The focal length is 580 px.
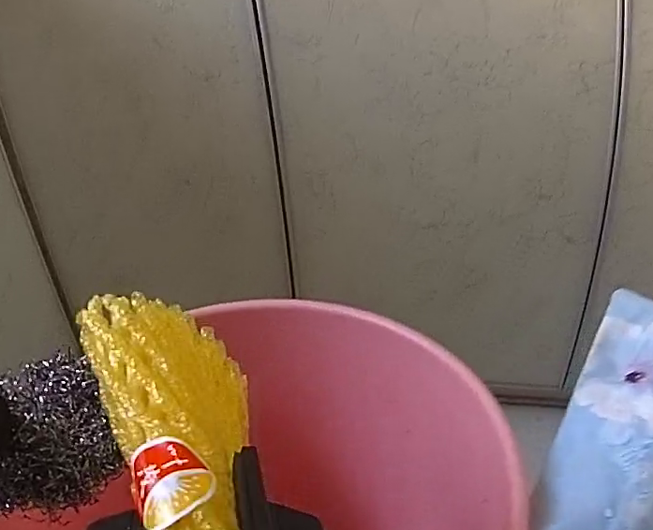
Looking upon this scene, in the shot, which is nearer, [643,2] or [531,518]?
[531,518]

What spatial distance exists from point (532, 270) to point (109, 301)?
655 millimetres

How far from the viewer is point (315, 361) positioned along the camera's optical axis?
29.8cm

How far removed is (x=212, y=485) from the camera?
0.289ft

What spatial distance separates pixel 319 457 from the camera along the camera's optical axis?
0.321 metres

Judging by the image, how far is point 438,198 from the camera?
667 mm

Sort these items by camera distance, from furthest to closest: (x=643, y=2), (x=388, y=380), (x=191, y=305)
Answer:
(x=191, y=305) → (x=643, y=2) → (x=388, y=380)

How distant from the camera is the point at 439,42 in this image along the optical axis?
0.568m

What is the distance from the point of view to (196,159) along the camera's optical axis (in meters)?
0.686

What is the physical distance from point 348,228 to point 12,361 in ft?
1.655

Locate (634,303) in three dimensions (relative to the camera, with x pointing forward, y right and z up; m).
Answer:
(0.283, 0.170, -0.017)

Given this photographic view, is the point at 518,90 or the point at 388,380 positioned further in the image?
the point at 518,90

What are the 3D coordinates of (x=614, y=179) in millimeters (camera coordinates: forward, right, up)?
(611, 340, 104)

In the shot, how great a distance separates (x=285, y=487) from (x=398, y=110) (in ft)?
1.398

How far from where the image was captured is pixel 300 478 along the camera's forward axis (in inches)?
13.06

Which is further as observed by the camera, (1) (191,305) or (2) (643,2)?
(1) (191,305)

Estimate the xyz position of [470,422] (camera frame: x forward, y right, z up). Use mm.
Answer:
(233, 63, -64)

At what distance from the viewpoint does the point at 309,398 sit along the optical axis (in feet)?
1.007

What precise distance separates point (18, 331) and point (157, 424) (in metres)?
0.767

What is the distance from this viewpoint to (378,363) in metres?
0.280

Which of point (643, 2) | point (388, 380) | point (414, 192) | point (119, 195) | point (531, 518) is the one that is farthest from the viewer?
point (119, 195)

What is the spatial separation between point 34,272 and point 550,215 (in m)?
0.714

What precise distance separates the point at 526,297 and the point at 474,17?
1.154ft
